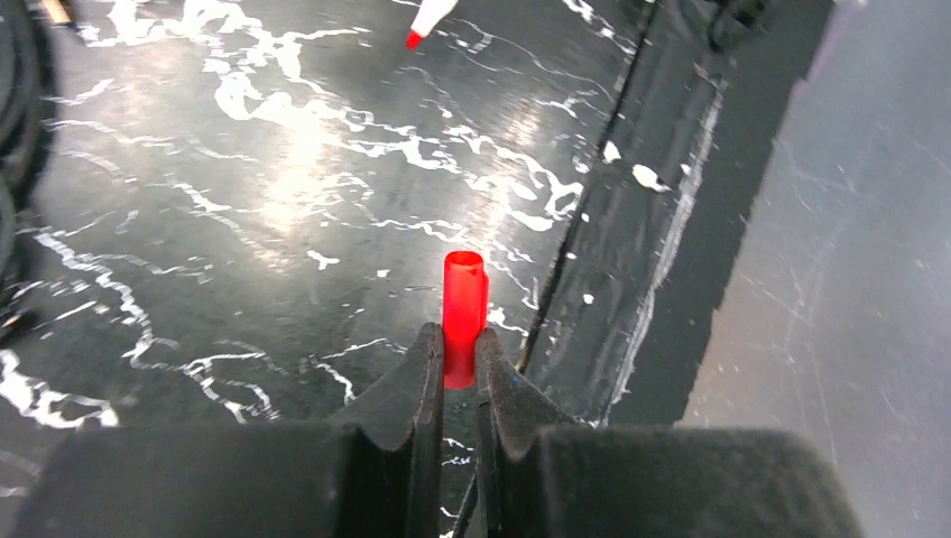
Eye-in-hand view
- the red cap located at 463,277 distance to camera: 131 mm
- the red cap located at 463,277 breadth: 12 mm
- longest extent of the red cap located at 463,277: 41 mm
